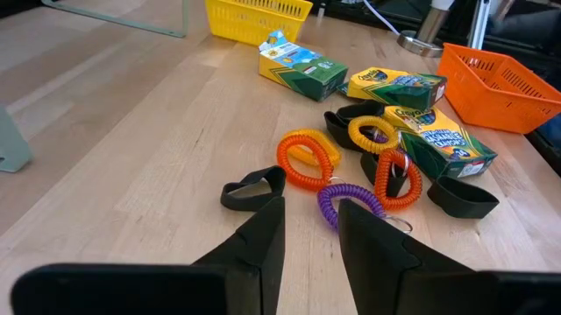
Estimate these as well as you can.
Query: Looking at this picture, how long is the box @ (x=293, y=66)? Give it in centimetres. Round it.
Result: 13 cm
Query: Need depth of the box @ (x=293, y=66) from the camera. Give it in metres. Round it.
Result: 0.41 m
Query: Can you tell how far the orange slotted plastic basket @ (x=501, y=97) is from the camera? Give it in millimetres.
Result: 404 mm
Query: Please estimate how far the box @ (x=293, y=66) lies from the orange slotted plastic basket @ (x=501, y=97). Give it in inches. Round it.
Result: 12 in
